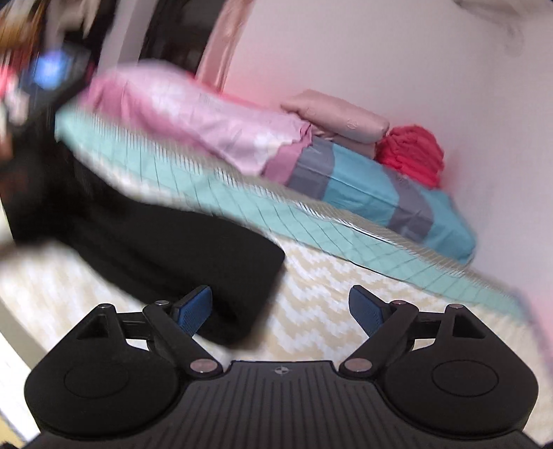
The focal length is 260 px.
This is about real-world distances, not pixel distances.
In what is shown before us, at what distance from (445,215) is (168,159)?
3.265 ft

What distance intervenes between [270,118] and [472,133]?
3.488 feet

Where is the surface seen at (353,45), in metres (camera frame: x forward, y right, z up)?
(1.109, 0.402, 0.949)

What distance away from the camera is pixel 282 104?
111.8cm

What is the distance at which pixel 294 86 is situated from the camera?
130.4 centimetres

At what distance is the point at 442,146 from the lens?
1.178 meters

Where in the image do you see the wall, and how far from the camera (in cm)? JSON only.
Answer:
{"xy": [380, 50], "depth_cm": 107.6}

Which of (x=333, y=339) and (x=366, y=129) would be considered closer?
(x=333, y=339)

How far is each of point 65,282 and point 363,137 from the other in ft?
3.699

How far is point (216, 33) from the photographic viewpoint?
126.8 centimetres

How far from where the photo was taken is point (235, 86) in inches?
55.17

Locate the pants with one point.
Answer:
(151, 250)

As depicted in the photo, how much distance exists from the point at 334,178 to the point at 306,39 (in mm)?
915

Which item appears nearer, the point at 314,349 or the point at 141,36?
the point at 314,349

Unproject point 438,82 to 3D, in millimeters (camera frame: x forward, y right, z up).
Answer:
(1041, 847, 751)

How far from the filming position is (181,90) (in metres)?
1.018

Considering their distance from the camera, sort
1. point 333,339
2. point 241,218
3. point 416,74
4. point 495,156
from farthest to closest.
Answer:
point 416,74, point 495,156, point 241,218, point 333,339

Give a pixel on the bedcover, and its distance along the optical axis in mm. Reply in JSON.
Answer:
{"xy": [310, 314], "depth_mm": 247}

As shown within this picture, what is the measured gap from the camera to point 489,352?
4.8cm

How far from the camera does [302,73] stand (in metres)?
1.258
